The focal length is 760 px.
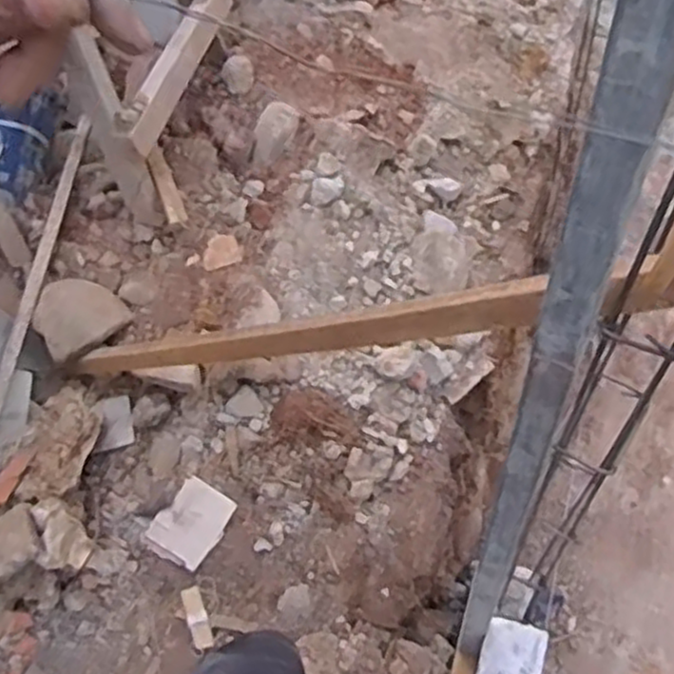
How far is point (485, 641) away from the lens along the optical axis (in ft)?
3.995

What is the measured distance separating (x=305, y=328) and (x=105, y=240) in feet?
2.684

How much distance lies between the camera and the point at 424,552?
56.45 inches

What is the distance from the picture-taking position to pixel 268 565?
142.6 cm

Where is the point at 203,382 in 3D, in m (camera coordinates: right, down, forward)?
(-0.261, 0.089, 1.495)

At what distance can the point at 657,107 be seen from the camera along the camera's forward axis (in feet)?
1.273

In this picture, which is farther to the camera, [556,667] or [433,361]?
[556,667]

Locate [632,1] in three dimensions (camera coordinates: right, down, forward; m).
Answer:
(0.139, -0.158, 0.352)

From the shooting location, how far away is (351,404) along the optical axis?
1.537m

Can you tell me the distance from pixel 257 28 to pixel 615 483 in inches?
64.68

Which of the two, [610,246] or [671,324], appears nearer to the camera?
[610,246]

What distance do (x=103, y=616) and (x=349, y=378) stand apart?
641 mm

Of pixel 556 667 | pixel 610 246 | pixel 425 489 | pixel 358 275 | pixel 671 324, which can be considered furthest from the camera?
pixel 671 324

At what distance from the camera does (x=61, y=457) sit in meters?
1.325

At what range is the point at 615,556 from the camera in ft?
6.912

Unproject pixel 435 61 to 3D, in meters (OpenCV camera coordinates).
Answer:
(0.266, -0.741, 2.026)

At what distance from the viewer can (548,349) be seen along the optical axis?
57.8 cm

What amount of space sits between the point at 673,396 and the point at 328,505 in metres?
1.389

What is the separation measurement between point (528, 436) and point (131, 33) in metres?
0.520

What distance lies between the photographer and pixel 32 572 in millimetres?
1281

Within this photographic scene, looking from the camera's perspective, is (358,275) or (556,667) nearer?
(358,275)

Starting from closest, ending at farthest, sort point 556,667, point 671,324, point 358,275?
point 358,275
point 556,667
point 671,324

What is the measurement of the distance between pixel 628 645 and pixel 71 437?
1.478 m
